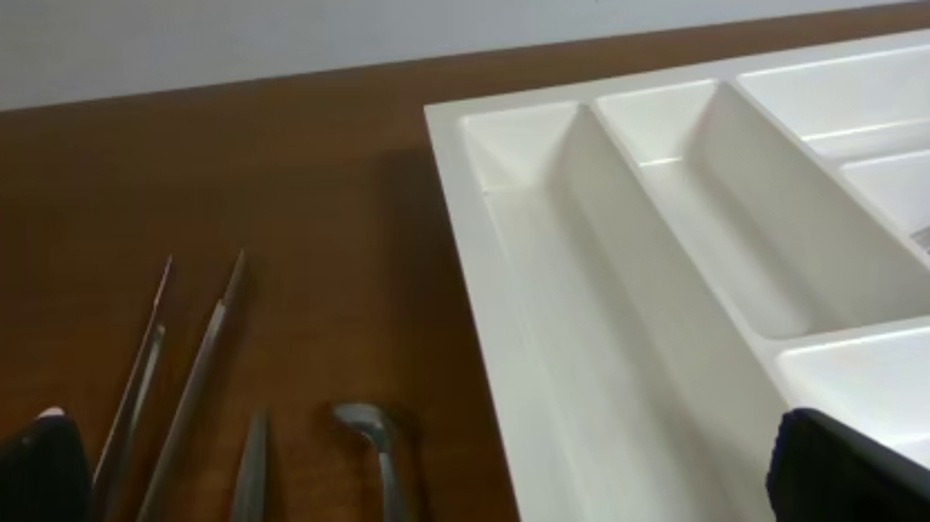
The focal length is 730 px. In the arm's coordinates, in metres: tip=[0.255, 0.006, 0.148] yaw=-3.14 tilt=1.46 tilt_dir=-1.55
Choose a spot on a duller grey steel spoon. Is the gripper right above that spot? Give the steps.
Duller grey steel spoon: pixel (366, 418)
Going straight down, the gripper lands: below the picture
Error right in the picture ≈ -0.045 m
Error up in the picture ≈ 0.140 m
Picture right, in the arm's axes = (cos(yaw), sin(yaw)) = (cos(-3.14), sin(-3.14)) = (-1.000, -0.002)
Picture up, in the arm's axes = (-sin(yaw), cos(yaw)) = (0.002, -1.000)
Move = error right × picture right + error up × picture up = -0.045 × (-1.000, -0.002) + 0.140 × (0.002, -1.000) = (0.045, -0.140) m
New position = tip + move = (0.255, 0.006) + (0.045, -0.140) = (0.300, -0.134) m
Length of the move = √(0.045² + (-0.140)²) = 0.147 m
Lined up (within 0.02 m)? 0.147 ≥ 0.02, so no
